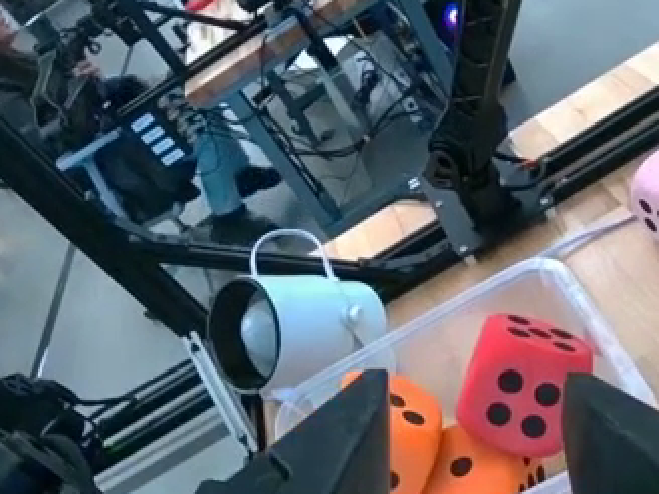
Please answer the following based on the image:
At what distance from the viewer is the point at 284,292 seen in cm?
59.8

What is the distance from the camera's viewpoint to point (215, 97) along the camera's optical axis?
6.353ft

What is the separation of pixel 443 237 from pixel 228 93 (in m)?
1.279

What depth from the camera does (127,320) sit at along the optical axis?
9.685ft

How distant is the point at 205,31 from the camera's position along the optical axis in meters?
2.114

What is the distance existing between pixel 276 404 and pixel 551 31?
256.6 centimetres

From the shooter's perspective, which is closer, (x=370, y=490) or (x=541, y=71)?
(x=370, y=490)

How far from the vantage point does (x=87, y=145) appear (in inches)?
79.96

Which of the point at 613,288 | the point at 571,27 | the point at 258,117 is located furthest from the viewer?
the point at 571,27

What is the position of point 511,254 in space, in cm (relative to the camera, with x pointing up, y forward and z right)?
(-0.8, 72.5, 20.7)

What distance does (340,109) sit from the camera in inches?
114.56

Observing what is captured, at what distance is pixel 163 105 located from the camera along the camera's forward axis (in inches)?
79.84

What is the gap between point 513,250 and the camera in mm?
728

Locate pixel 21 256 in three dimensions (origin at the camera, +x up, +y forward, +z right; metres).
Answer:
(-0.067, 4.380, -1.890)

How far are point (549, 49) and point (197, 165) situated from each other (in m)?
1.535

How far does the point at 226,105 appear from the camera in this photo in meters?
1.992

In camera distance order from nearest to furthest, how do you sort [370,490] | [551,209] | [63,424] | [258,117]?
[370,490], [551,209], [63,424], [258,117]

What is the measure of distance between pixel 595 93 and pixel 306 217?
1.725 metres

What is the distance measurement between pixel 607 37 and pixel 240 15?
1462 millimetres

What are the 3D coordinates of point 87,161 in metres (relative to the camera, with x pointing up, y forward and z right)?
(0.252, 2.112, -0.715)

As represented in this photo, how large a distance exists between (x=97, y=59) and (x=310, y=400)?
5.986 ft

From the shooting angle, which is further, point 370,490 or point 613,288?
point 613,288

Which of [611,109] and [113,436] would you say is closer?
[611,109]
